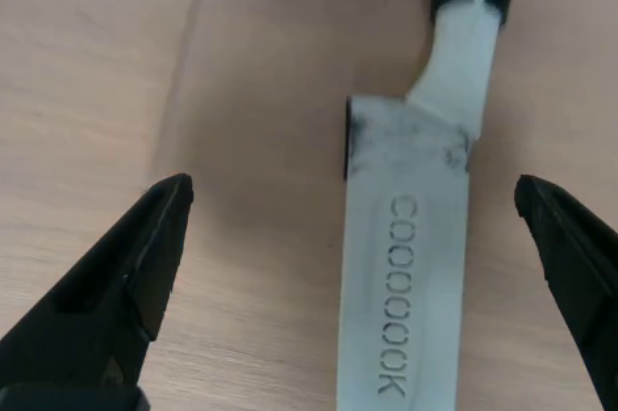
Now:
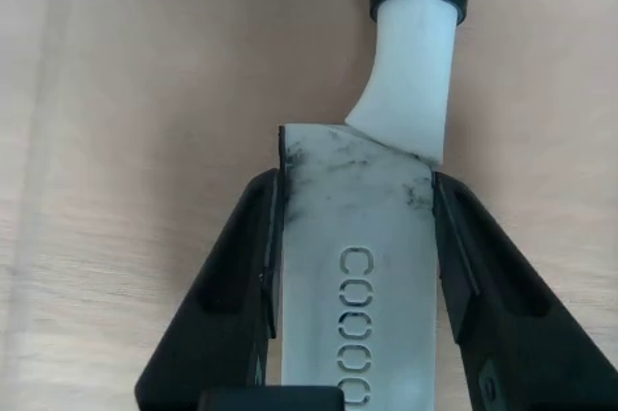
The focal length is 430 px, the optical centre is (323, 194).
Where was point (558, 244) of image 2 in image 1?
hidden
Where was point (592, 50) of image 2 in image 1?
out of view
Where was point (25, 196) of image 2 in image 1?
[150, 132]
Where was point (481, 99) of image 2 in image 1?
[545, 96]
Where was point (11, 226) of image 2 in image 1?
[135, 155]
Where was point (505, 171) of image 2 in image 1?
[559, 161]
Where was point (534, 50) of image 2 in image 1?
[597, 59]
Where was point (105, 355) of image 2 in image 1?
[201, 272]
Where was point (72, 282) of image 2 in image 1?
hidden
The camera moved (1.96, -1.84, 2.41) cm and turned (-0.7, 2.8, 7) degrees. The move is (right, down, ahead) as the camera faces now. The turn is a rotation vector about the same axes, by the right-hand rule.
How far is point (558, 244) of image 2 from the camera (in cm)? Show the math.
Match in image 1: hidden, so can't triangulate
Estimated depth ~ 15.1 cm
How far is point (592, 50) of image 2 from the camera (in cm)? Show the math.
Match in image 1: out of view, so can't triangulate
Estimated depth ~ 15.7 cm
